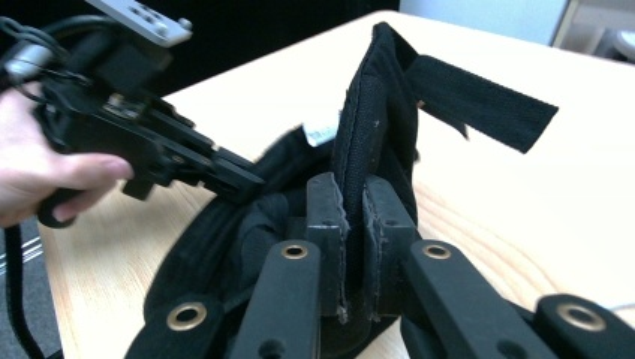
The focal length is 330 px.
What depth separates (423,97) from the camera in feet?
0.534

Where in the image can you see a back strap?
(479,100)

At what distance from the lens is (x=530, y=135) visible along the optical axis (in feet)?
0.467

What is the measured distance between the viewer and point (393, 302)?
82mm

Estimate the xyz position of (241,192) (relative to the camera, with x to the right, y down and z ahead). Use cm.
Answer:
(-5.2, 0.9, 22.7)

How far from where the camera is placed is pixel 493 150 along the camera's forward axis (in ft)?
0.967

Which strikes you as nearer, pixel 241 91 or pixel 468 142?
pixel 468 142

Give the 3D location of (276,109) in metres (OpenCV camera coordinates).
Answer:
(-0.047, -0.081, 0.380)

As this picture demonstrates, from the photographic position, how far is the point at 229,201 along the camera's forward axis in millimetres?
230

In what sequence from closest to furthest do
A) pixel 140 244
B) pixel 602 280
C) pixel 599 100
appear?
pixel 602 280, pixel 140 244, pixel 599 100

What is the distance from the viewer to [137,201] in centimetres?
28.8

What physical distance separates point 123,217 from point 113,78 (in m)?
0.140

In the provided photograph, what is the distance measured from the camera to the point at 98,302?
0.218 m

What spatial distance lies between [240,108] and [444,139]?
23.3 cm

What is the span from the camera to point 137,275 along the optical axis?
231mm

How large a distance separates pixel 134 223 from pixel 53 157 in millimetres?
107

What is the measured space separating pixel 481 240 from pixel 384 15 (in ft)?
1.628

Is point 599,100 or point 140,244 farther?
point 599,100
